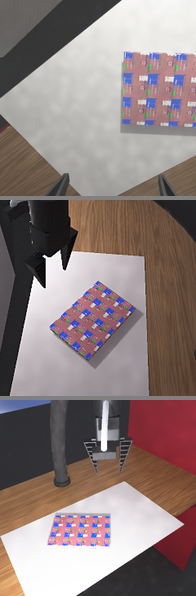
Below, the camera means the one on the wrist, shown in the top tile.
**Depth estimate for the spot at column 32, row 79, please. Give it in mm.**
470

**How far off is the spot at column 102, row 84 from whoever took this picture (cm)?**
45

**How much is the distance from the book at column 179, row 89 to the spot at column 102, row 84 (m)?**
0.17

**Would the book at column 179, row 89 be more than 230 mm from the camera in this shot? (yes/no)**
Yes

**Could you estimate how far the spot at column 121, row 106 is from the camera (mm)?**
457

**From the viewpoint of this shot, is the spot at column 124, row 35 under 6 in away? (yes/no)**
No

